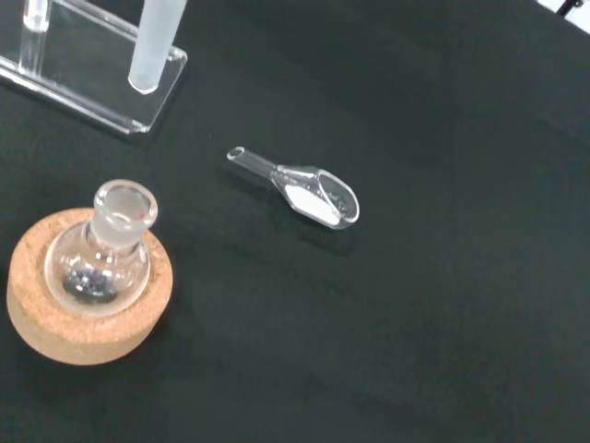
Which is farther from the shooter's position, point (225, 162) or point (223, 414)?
point (225, 162)

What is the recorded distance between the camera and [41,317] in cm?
26.3

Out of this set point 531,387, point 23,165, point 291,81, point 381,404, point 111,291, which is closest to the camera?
point 111,291

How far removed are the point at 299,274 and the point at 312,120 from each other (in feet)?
0.516

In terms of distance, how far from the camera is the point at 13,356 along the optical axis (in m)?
0.278

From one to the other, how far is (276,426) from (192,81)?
26.6 centimetres

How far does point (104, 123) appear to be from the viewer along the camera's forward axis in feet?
1.242

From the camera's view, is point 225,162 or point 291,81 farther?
point 291,81

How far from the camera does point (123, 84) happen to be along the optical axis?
1.327 feet

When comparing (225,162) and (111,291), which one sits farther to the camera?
(225,162)

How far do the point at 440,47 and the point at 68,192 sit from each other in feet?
1.566

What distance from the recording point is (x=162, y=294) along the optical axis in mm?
297

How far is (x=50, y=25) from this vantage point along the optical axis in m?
0.403

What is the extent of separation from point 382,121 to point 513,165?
0.528 ft

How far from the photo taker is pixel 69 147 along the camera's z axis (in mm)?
358

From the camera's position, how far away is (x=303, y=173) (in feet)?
1.336

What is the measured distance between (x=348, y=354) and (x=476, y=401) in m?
0.103

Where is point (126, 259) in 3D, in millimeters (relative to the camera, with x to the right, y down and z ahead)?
(-82, 18, 273)

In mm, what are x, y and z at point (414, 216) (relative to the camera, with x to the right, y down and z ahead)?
(98, -5, 474)

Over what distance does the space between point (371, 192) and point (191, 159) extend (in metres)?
0.154

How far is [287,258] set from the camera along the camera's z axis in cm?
38.8

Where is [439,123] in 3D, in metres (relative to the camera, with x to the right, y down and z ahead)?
(0.143, -0.100, 0.571)

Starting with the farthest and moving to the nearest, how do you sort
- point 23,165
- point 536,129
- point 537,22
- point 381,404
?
point 537,22
point 536,129
point 381,404
point 23,165
